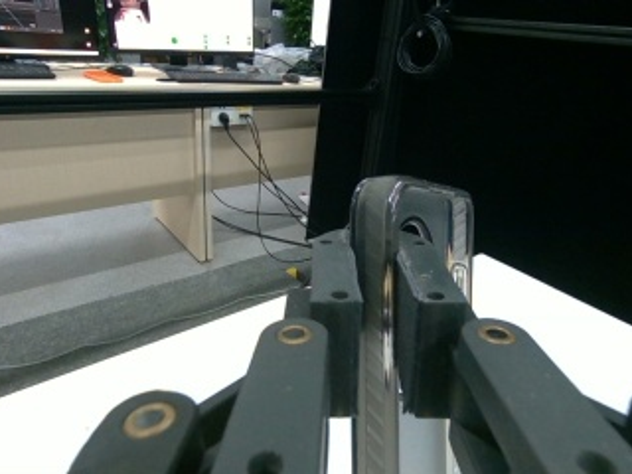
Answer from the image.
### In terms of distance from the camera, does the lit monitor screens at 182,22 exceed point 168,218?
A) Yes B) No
B) No

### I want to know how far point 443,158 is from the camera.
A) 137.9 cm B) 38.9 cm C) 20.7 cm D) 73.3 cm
A) 137.9 cm

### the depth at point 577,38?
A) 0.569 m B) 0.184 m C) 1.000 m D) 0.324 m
C) 1.000 m

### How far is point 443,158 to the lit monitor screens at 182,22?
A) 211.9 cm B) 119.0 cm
B) 119.0 cm

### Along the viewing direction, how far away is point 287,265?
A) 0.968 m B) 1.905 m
B) 1.905 m

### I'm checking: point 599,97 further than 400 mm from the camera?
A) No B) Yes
B) Yes

